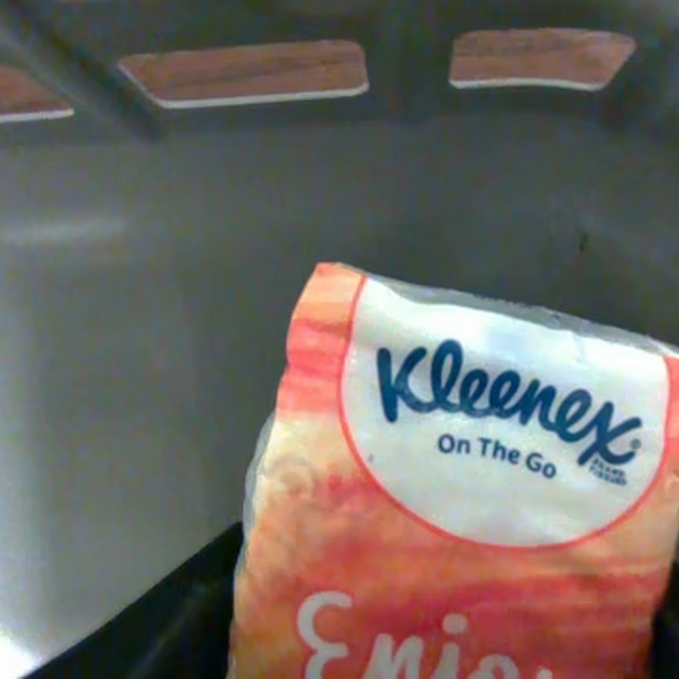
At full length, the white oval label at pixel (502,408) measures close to 3 cm.
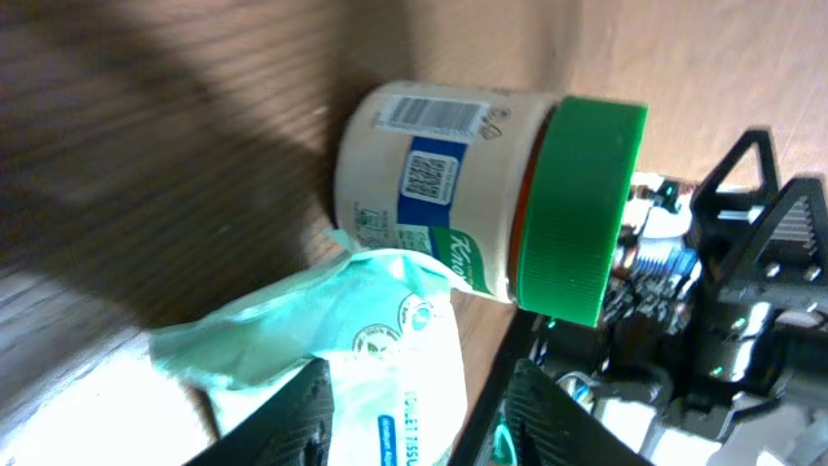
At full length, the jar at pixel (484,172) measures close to 8 cm.
